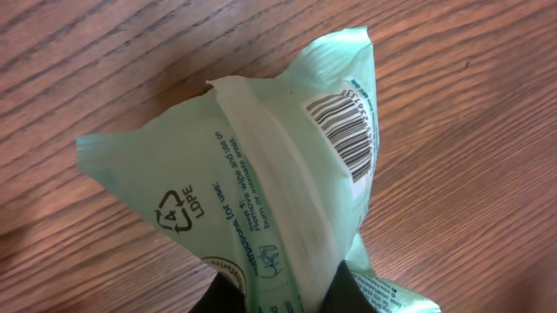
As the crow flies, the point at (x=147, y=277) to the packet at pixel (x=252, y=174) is 13 cm.
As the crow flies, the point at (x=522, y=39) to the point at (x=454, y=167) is 8 cm.
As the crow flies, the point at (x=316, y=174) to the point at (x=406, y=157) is 12 cm.
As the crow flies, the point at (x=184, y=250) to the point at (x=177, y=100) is 8 cm.
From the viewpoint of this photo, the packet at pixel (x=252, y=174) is 7 cm away.
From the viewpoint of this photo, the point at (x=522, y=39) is 16 cm away.
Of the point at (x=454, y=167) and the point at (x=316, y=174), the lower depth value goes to the point at (x=316, y=174).
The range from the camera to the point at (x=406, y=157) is 17 cm.
